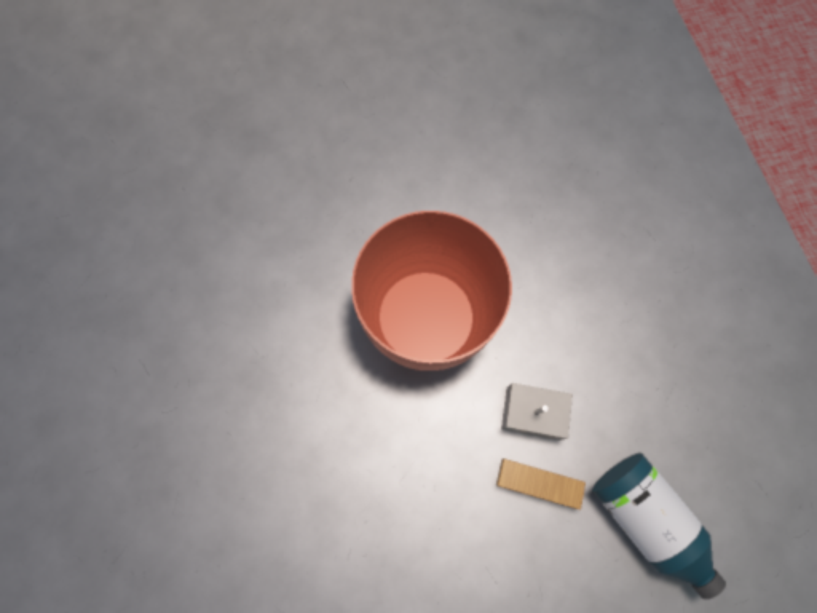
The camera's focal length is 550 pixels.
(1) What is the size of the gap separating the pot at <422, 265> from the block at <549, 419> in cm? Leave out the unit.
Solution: 6
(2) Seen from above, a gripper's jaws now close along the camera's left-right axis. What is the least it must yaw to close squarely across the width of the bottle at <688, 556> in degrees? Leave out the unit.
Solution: 40
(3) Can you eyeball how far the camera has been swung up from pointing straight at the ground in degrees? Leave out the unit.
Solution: 17
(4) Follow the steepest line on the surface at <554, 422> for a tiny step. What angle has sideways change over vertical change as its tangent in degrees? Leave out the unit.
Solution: 90
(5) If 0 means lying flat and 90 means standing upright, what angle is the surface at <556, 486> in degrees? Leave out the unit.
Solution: 0
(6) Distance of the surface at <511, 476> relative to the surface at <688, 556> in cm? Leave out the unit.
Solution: 18
